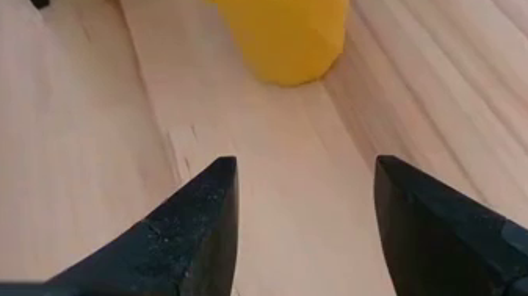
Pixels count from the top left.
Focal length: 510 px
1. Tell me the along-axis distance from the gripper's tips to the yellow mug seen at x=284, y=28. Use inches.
7.3 in.
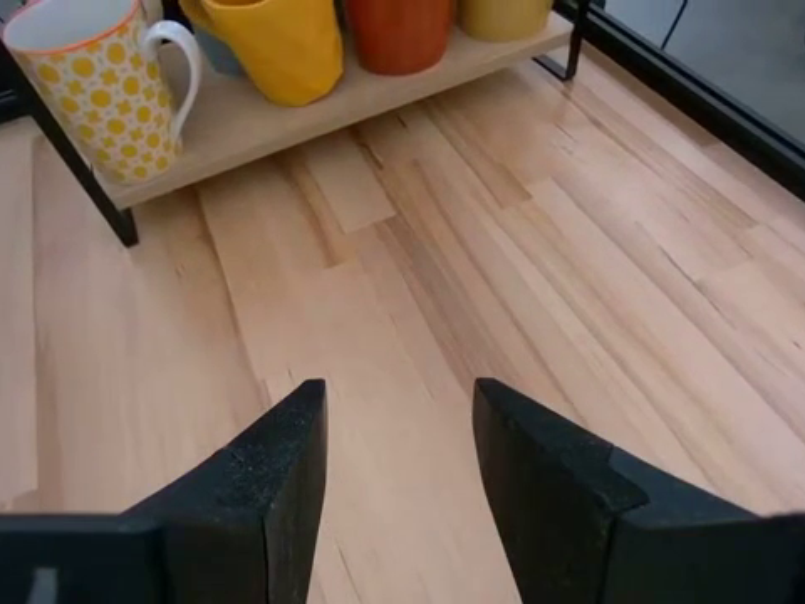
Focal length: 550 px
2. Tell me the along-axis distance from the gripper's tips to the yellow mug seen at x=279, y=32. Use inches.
11.8 in.
